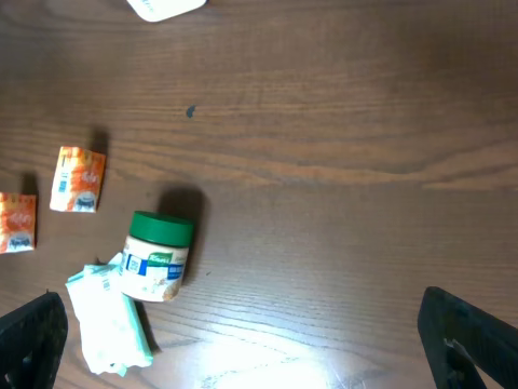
1. How far do the fingertips need to slide left or right to match up with the packet at <10, 226>, in millimetres? Roughly is fine.
283 mm to the left
2. How far ahead of your fingertips is the packet at <10, 226>, counting only the way the gripper faces, in millimetres? Roughly is fine.
302 mm
